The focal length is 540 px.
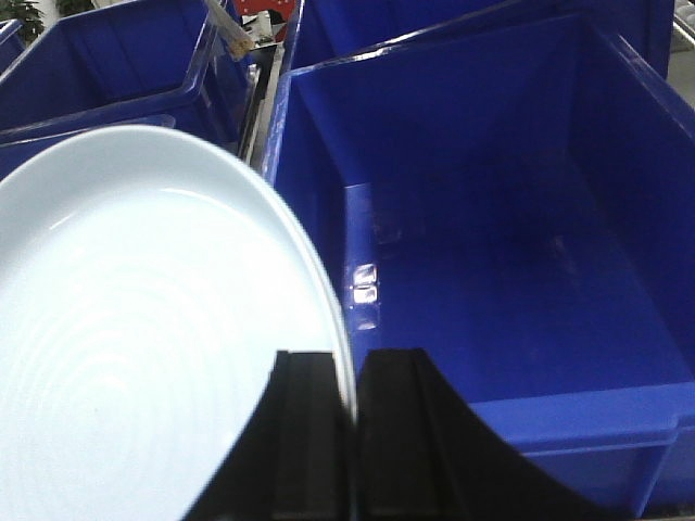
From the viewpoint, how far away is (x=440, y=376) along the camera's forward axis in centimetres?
10.0

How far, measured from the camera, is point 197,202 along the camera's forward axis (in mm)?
154

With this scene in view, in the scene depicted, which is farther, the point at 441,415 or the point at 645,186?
the point at 645,186

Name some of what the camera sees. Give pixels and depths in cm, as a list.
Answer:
- deep blue plastic bin [510, 251]: 57.1 cm

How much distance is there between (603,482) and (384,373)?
273mm

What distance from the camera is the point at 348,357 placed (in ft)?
0.356

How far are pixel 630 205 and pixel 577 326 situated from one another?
0.127m

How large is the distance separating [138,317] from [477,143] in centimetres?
58.0

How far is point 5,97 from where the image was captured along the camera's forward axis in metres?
0.823

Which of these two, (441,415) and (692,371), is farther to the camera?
(692,371)

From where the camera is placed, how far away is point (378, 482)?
0.255 feet

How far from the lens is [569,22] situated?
57.7 centimetres

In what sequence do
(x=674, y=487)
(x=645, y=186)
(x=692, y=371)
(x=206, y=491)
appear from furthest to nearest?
1. (x=645, y=186)
2. (x=692, y=371)
3. (x=674, y=487)
4. (x=206, y=491)

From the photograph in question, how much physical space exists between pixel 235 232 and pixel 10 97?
87.1 cm

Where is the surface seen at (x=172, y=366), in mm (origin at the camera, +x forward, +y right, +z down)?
(153, -50, 35)

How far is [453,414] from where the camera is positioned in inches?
3.50

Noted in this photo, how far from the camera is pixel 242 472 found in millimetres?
78

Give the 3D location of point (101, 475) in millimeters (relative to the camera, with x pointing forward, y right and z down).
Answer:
(153, -69, 66)
